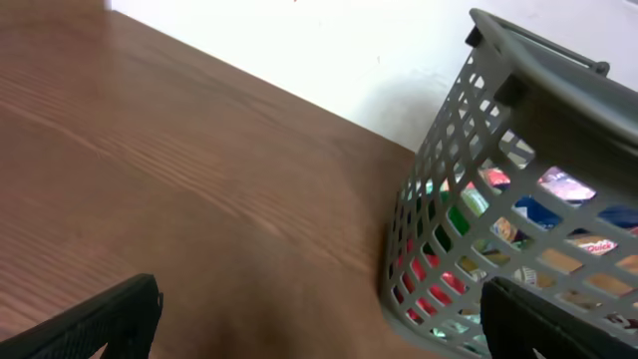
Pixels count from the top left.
Which lies at the greater depth: the spot at pixel 417,16 or the spot at pixel 370,126? -> the spot at pixel 370,126
Which lies at the greater depth: the spot at pixel 139,143 or the spot at pixel 223,288? -> the spot at pixel 139,143
Which lies at the greater depth: the spot at pixel 13,100 or the spot at pixel 17,283? -> the spot at pixel 13,100
From the camera, how far is the spot at pixel 440,249? (Unit: centimetres) -> approx. 25.7 cm
